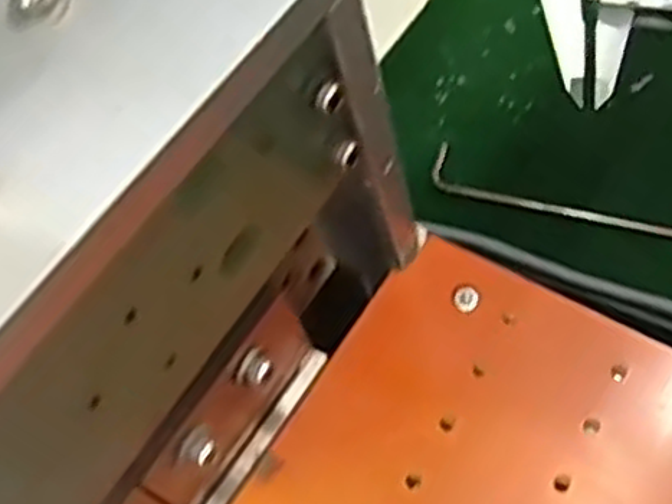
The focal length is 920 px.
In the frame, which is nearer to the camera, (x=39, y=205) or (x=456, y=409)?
(x=39, y=205)

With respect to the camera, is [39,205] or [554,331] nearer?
[39,205]

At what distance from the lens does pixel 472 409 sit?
29.1cm

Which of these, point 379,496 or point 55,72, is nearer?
point 55,72

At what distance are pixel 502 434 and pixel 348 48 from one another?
129mm

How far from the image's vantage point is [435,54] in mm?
504

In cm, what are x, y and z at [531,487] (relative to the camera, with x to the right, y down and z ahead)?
(5.9, 7.1, 27.5)

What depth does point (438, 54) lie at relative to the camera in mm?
503

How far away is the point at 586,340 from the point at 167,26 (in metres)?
0.161

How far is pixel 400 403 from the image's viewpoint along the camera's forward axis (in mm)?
296

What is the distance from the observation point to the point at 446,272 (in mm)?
314

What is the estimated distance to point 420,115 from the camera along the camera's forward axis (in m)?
0.487

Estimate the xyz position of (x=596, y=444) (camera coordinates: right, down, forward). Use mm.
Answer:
(80, 59, 276)

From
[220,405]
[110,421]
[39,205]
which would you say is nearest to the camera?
[39,205]

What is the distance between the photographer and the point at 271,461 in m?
0.294

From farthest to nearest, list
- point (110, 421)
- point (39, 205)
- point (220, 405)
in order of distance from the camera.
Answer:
point (220, 405) → point (110, 421) → point (39, 205)

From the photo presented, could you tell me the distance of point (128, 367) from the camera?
222 millimetres

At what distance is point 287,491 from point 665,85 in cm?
29.6

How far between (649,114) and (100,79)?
32.8 centimetres

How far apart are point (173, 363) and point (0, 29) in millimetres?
82

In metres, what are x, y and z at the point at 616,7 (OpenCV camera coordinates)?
(0.112, -0.098, 0.354)

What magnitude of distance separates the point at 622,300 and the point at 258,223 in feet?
0.703

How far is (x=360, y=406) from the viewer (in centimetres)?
29.8
